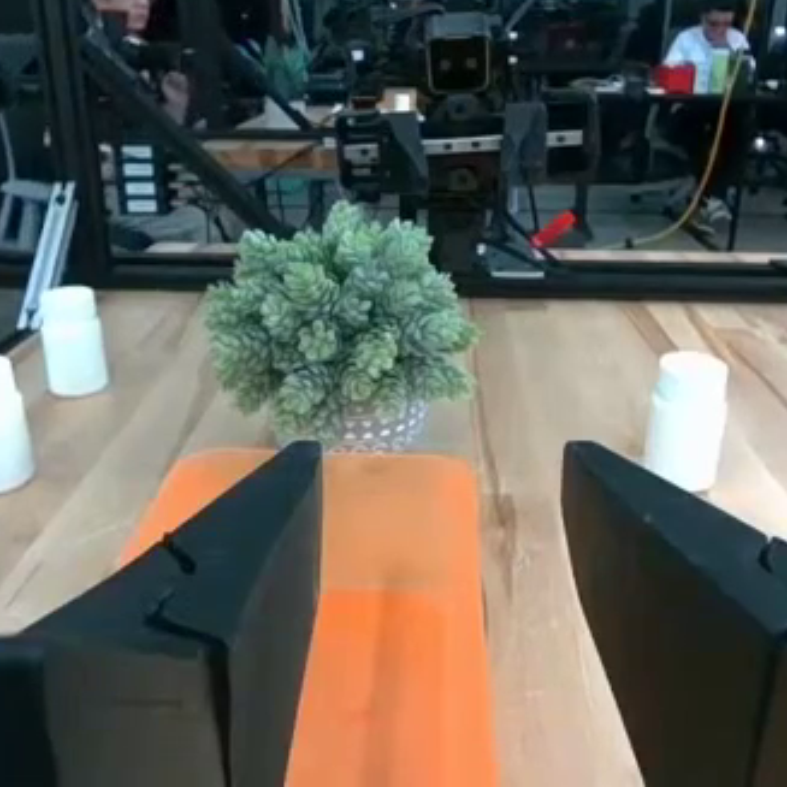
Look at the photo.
<question>what's the side-to-side gap from the fingers to the round cap near (691, 374)
[metres]</question>
<answer>About 0.155 m right, I think.</answer>
<question>The round cap near (691, 374): how far in front of the fingers, along the direction the hand points? [metres]</question>
<answer>Around 0.297 m forward.</answer>
